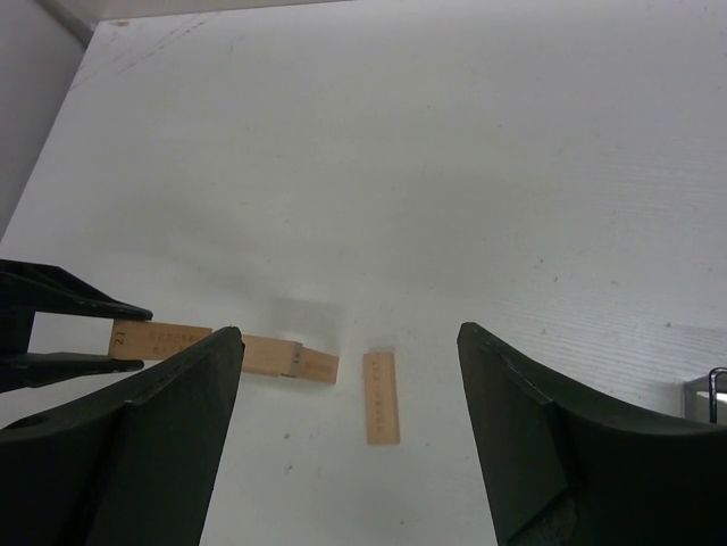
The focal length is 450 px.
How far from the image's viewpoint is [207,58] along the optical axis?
592mm

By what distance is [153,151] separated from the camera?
0.575 meters

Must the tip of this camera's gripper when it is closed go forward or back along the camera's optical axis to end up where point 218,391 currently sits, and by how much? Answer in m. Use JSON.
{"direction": "back", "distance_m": 0.024}

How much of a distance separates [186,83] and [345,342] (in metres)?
0.425

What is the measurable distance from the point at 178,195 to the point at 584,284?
452 millimetres

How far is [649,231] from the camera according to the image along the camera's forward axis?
0.351 metres

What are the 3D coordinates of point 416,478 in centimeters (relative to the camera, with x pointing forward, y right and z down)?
(35.8, 4.1, 16.2)

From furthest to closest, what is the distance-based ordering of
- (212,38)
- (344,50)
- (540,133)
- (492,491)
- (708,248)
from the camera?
(212,38) → (344,50) → (540,133) → (708,248) → (492,491)

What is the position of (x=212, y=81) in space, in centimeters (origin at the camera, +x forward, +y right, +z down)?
(57.5, -19.7, -25.1)

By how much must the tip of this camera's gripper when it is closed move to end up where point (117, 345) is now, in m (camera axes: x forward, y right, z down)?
(0.125, -0.147, 0.023)

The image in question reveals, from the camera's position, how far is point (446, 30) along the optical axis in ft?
1.545

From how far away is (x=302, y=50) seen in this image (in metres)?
0.535

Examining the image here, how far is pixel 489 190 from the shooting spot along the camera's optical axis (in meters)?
0.406

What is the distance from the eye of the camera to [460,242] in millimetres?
401

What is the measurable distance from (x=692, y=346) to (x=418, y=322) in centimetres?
20.4

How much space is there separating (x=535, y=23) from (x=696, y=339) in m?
0.325

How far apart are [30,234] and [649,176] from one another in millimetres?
742

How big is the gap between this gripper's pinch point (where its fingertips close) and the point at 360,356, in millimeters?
260

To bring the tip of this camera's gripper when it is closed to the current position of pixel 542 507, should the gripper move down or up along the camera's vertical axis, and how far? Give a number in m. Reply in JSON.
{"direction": "down", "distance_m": 0.022}

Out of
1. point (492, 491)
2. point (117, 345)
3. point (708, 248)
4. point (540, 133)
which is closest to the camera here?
point (492, 491)

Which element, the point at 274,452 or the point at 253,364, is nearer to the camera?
the point at 253,364

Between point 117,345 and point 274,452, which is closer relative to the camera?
point 117,345

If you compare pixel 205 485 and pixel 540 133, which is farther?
pixel 540 133

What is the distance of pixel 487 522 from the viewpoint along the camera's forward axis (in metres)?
0.332

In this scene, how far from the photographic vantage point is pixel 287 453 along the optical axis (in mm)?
401

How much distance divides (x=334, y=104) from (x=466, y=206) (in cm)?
19.9

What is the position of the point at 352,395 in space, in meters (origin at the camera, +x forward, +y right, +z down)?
(0.396, -0.011, 0.105)
